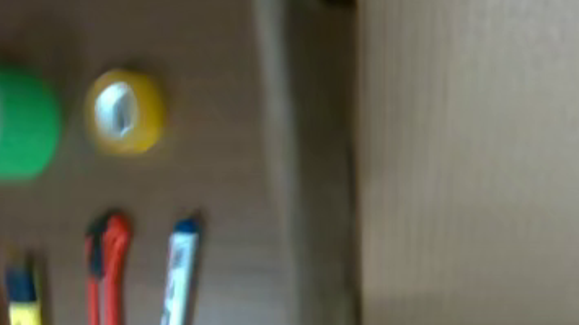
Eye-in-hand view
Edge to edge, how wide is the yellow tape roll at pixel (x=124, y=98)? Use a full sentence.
The estimated width of the yellow tape roll at pixel (x=124, y=98) is 60 millimeters.
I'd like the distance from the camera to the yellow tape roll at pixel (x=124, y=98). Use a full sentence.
From where the picture was taken, the yellow tape roll at pixel (x=124, y=98) is about 384 millimeters away.
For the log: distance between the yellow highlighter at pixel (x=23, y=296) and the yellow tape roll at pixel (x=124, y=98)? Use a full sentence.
The yellow highlighter at pixel (x=23, y=296) and the yellow tape roll at pixel (x=124, y=98) are 197 millimeters apart.
